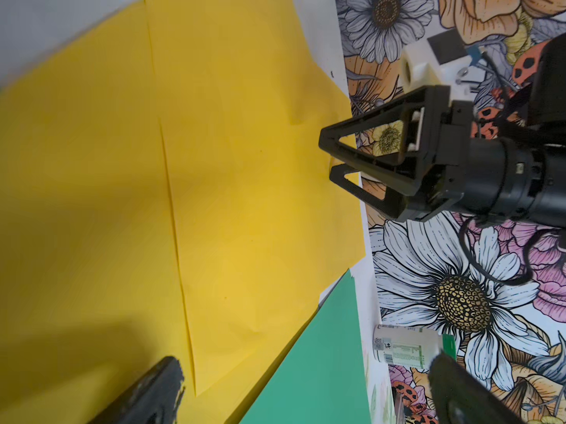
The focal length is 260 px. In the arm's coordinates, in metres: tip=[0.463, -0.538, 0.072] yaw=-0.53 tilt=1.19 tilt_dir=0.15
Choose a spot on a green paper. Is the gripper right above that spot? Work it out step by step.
Green paper: pixel (308, 419)
Spot straight below the gripper: (202, 350)
Error right in the picture ~ 0.102 m
Error up in the picture ~ -0.072 m
Picture right, in the arm's axes = (cos(yaw), sin(yaw)) = (cos(-0.53), sin(-0.53)) = (0.863, -0.506)
Picture up, in the arm's axes = (-sin(yaw), cos(yaw)) = (0.506, 0.863)
Move = error right * picture right + error up * picture up = 0.102 * (0.863, -0.506) + (-0.072) * (0.506, 0.863) = (0.052, -0.114) m
Goal = tip + move = (0.463, -0.538) + (0.052, -0.114) = (0.515, -0.652) m
Length of the move = sqrt(0.052**2 + (-0.114)**2) = 0.125 m
Lined up (within 0.02 m)? 0.125 >= 0.02, so no
